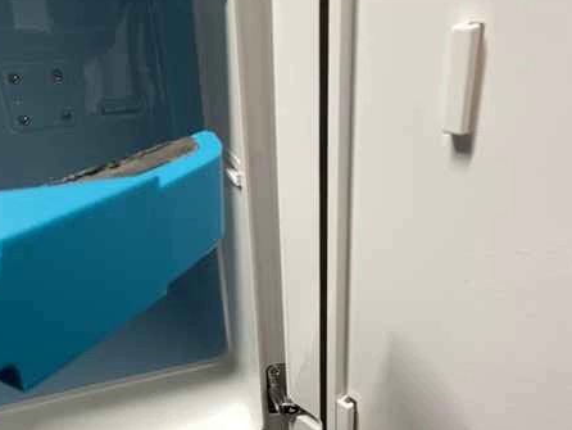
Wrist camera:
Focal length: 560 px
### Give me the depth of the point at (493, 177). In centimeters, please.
The point at (493, 177) sits about 18.9 cm away.

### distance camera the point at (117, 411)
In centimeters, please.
It's 34.3 cm away.

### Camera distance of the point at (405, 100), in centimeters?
The camera is 20.4 cm from the point at (405, 100).

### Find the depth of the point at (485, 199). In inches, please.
Looks like 7.6 in.

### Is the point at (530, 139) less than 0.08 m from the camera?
No

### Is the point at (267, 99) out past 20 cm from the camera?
Yes

